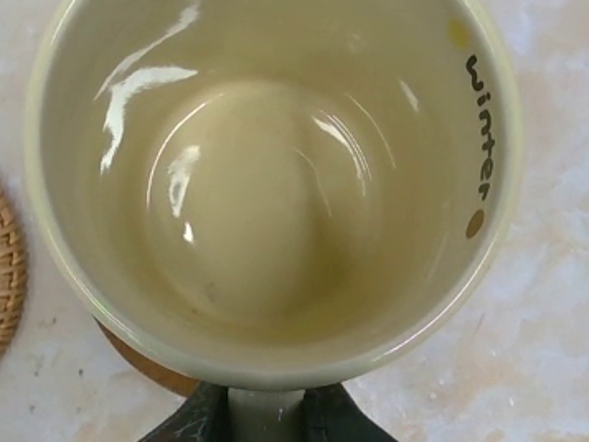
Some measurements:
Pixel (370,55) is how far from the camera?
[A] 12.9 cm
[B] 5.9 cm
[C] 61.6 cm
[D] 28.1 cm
A
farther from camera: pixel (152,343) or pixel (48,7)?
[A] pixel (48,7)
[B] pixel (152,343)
A
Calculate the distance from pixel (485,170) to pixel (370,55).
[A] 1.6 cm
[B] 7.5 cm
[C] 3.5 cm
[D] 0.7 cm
C
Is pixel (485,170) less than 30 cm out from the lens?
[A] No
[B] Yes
B
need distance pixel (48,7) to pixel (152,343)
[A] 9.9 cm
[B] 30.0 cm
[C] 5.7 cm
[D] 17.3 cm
D
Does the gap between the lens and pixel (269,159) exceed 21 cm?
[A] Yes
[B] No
B
